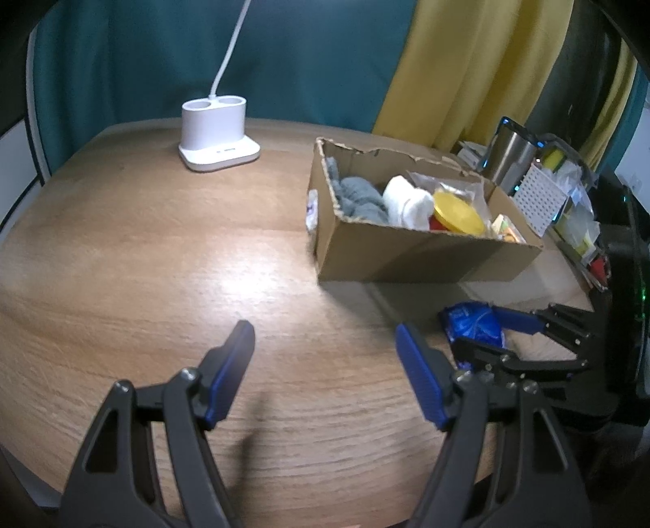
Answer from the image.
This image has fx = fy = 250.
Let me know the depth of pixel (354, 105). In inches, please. Maybe 17.4 in.
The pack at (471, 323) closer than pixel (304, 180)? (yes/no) Yes.
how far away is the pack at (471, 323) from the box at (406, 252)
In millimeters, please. Just about 84 mm.
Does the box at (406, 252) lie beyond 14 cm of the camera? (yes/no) Yes.
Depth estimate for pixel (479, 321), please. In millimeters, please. That's 178 mm.
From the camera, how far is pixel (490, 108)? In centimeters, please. Roughly 46.4 cm.
